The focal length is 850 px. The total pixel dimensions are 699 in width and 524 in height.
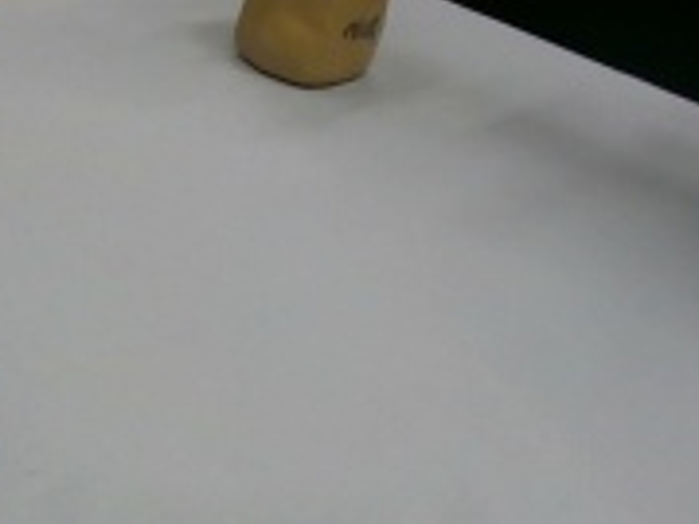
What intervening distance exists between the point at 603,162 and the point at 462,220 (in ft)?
0.447

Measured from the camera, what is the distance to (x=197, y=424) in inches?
9.25

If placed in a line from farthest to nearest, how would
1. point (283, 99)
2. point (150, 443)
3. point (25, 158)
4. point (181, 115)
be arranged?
point (283, 99)
point (181, 115)
point (25, 158)
point (150, 443)

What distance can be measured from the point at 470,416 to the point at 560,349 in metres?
0.060

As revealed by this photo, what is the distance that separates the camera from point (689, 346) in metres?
0.341

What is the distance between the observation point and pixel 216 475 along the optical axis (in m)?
0.221

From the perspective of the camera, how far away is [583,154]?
475 millimetres

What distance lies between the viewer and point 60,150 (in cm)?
33.9

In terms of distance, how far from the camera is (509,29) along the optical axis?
2.100 feet

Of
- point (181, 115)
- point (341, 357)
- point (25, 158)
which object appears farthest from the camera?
point (181, 115)

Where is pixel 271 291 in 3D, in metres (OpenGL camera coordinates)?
(-0.028, -0.010, -0.296)

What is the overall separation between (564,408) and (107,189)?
18.5 centimetres

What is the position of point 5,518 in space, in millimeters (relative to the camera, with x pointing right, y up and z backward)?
(-81, -61, -192)

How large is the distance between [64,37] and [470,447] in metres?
0.309

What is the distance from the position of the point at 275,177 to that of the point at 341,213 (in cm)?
3.4

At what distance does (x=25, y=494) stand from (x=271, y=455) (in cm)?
6.6

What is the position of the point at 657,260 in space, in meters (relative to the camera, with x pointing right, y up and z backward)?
(0.137, 0.001, -0.395)

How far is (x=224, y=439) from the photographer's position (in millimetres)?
232

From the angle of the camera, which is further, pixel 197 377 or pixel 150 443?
pixel 197 377

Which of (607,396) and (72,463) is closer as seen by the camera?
(72,463)

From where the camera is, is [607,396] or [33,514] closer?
[33,514]

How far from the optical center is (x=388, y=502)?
0.231 metres

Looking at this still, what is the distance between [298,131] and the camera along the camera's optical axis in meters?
0.410
